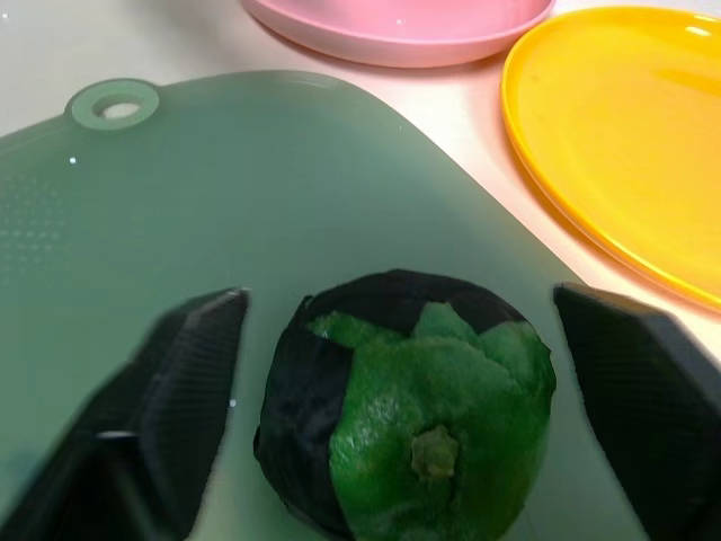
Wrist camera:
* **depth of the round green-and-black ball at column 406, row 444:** 7 centimetres
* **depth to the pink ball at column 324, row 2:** pink ball not visible
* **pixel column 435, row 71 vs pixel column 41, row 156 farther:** pixel column 435, row 71
